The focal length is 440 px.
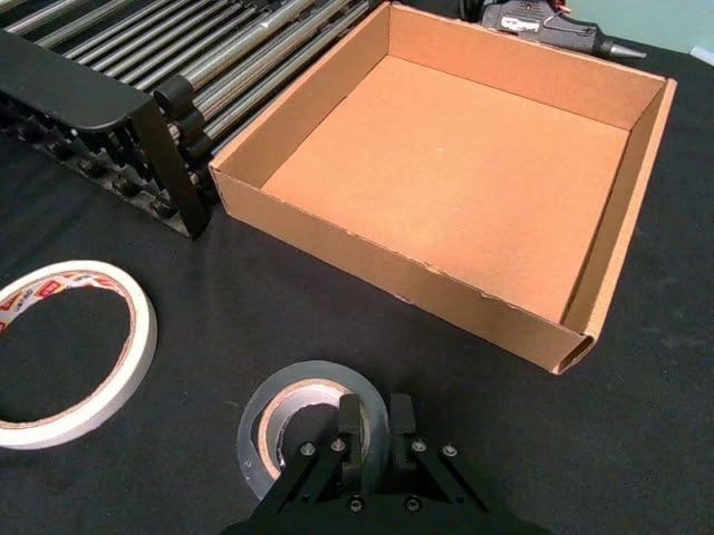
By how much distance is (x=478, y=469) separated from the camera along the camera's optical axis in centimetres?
18.2

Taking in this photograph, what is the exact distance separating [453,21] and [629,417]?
10.64 inches

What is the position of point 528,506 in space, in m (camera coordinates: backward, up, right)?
(-0.174, -0.093, 0.067)

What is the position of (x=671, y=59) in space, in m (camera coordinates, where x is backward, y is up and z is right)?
(-0.339, 0.167, 0.242)

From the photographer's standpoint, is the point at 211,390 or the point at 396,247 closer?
the point at 211,390

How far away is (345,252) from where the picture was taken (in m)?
0.22

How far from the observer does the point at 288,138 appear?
0.28 meters

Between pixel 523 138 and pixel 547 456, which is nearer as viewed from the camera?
pixel 547 456

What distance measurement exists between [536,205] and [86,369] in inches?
10.06

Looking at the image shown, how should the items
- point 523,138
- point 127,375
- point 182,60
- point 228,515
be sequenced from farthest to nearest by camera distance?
point 182,60 → point 523,138 → point 127,375 → point 228,515

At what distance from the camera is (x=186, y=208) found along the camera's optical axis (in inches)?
9.11

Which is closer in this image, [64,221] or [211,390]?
[211,390]

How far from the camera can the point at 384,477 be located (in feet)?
0.56

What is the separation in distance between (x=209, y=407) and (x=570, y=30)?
0.35 metres

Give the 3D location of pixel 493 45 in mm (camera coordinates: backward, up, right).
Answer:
(-300, 158, 92)

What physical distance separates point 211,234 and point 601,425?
0.721 ft

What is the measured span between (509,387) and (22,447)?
213mm

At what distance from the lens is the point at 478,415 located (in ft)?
0.64

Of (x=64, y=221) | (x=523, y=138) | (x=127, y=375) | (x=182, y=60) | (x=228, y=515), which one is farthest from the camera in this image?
(x=182, y=60)

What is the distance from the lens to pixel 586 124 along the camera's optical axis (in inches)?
11.74

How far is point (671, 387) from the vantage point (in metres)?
0.20

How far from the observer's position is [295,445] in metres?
0.19

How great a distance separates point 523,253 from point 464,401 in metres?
0.09
